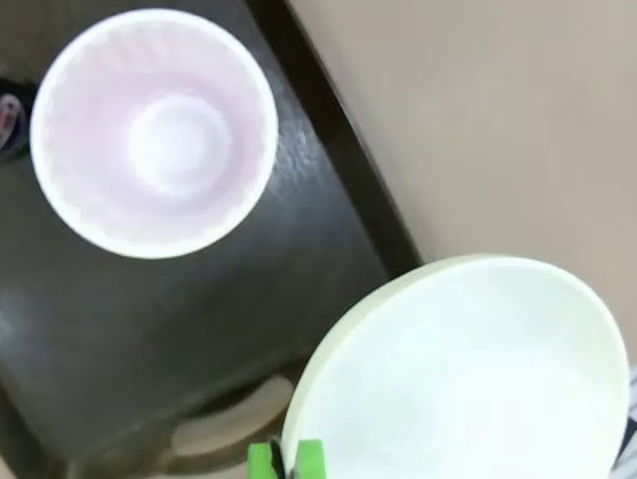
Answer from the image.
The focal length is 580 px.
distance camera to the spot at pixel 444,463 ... 0.18 meters
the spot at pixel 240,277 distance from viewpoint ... 0.34 meters
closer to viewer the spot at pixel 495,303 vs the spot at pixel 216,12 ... the spot at pixel 495,303
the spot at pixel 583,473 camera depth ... 0.17 meters
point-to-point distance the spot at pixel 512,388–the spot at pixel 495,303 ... 0.03 meters
